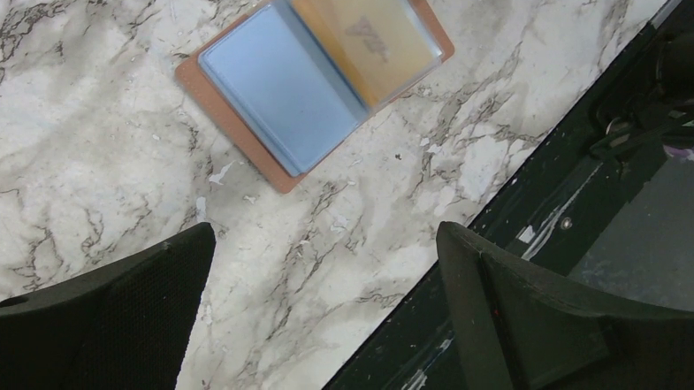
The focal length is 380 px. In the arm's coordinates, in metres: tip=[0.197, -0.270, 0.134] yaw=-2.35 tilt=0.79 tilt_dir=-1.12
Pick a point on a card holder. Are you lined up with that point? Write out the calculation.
Card holder: at (270, 138)
Where the gripper would land if it went straight down: (274, 186)
Error right in the picture ≈ -0.003 m
Error up in the picture ≈ 0.032 m
Picture right, in the arm's axes = (cos(yaw), sin(yaw)) = (cos(-2.35), sin(-2.35)) = (-0.703, -0.711)
Picture up, in the arm's axes = (-sin(yaw), cos(yaw)) = (0.711, -0.703)
Move = error right * picture right + error up * picture up = -0.003 * (-0.703, -0.711) + 0.032 * (0.711, -0.703) = (0.025, -0.020) m
New position = tip + move = (0.197, -0.270) + (0.025, -0.020) = (0.222, -0.290) m
Length of the move = sqrt(0.025^2 + (-0.020)^2) = 0.032 m
Lined up (within 0.02 m)? 0.032 >= 0.02, so no
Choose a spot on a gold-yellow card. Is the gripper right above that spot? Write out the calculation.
Gold-yellow card: at (349, 3)
Where the gripper would land if it went straight down: (274, 186)
Error right in the picture ≈ 0.046 m
Error up in the picture ≈ 0.117 m
Picture right, in the arm's axes = (cos(yaw), sin(yaw)) = (cos(-2.35), sin(-2.35)) = (-0.703, -0.711)
Picture up, in the arm's axes = (-sin(yaw), cos(yaw)) = (0.711, -0.703)
Move = error right * picture right + error up * picture up = 0.046 * (-0.703, -0.711) + 0.117 * (0.711, -0.703) = (0.051, -0.115) m
New position = tip + move = (0.197, -0.270) + (0.051, -0.115) = (0.248, -0.385) m
Length of the move = sqrt(0.051^2 + (-0.115)^2) = 0.126 m
Lined up (within 0.02 m)? 0.126 >= 0.02, so no
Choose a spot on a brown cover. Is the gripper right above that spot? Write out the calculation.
Brown cover: at (195, 82)
Where the gripper would land if it went straight down: (274, 186)
Error right in the picture ≈ -0.047 m
Error up in the picture ≈ 0.066 m
Picture right, in the arm's axes = (cos(yaw), sin(yaw)) = (cos(-2.35), sin(-2.35)) = (-0.703, -0.711)
Picture up, in the arm's axes = (-sin(yaw), cos(yaw)) = (0.711, -0.703)
Move = error right * picture right + error up * picture up = -0.047 * (-0.703, -0.711) + 0.066 * (0.711, -0.703) = (0.080, -0.013) m
New position = tip + move = (0.197, -0.270) + (0.080, -0.013) = (0.277, -0.283) m
Length of the move = sqrt(0.080^2 + (-0.013)^2) = 0.081 m
Lined up (within 0.02 m)? 0.081 >= 0.02, so no
